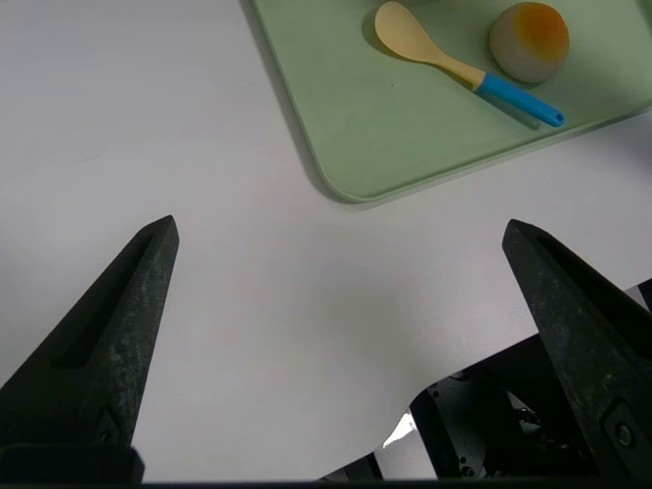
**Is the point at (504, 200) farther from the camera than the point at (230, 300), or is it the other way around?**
The point at (504, 200).

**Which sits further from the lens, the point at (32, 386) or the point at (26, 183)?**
The point at (26, 183).

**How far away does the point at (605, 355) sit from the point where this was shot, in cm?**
8.5cm.

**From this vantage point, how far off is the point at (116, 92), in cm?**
30.9cm.

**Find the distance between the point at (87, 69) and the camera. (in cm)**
30.8cm.

